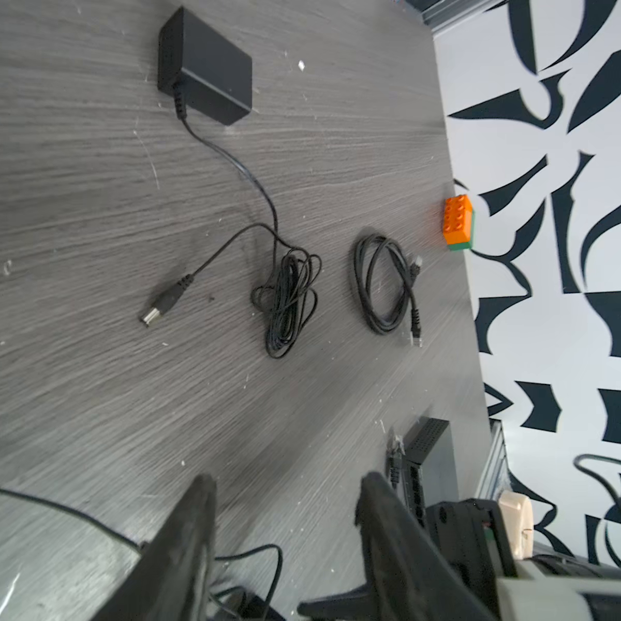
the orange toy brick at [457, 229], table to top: 0.032 m
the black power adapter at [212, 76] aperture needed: 0.042 m
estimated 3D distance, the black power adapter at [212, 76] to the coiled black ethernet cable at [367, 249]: 0.218 m
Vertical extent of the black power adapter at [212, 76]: 0.027 m
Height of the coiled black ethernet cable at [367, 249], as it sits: 0.015 m
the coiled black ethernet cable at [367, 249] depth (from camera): 0.359 m
